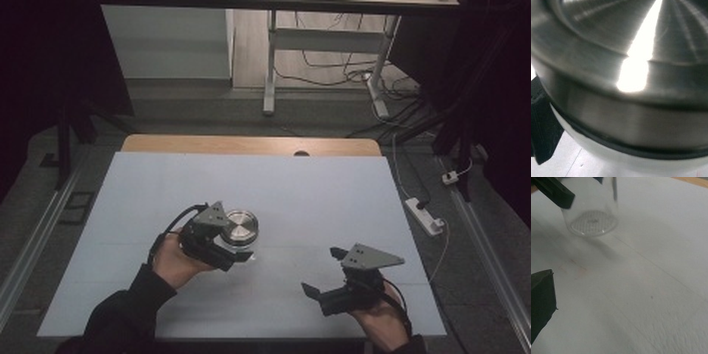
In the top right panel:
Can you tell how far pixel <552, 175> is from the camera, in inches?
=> 6.9 inches
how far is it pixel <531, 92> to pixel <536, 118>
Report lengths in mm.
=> 13 millimeters
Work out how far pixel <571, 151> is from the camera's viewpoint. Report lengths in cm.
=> 18.7 centimeters
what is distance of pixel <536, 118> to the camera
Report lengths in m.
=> 0.077 meters
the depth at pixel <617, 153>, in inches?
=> 2.8 inches
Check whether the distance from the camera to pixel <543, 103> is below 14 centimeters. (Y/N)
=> Y
